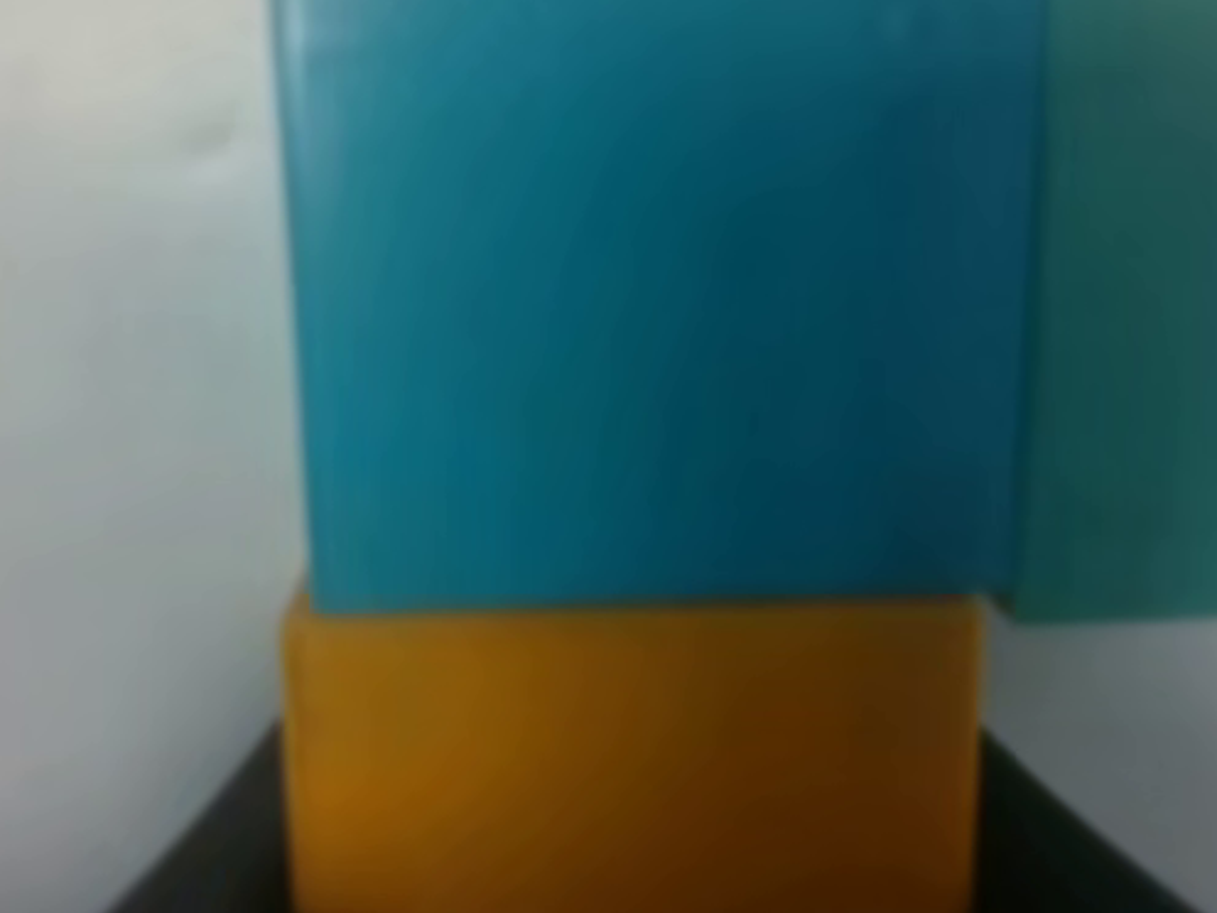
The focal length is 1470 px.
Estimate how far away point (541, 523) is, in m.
0.091
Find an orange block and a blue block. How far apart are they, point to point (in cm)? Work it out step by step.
Orange block: at (575, 796), depth ~ 9.6 cm
Blue block: at (661, 146), depth ~ 8.5 cm
Gap in the image plane ~ 4.1 cm
Depth gap = 9.6 - 8.5 = 1.1 cm
Total distance = sqrt(gap in the image plane**2 + depth gap**2) = sqrt(4.1**2 + 1.1**2) = 4.2 cm
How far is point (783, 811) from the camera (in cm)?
9.6
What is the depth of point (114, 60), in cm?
11.3
